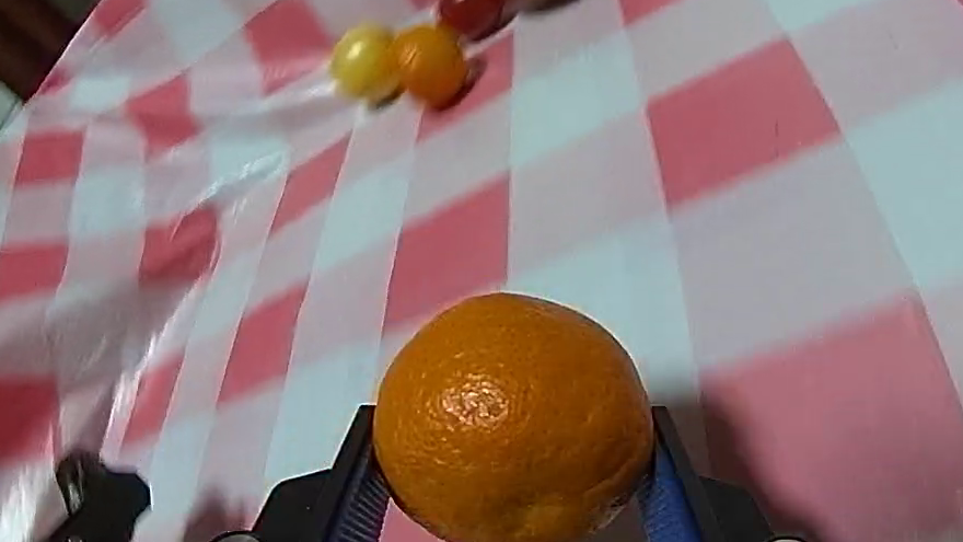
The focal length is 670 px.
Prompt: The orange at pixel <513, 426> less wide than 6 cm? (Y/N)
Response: Y

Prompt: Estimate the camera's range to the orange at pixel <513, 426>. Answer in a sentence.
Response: The orange at pixel <513, 426> sits 9.9 cm from the camera.

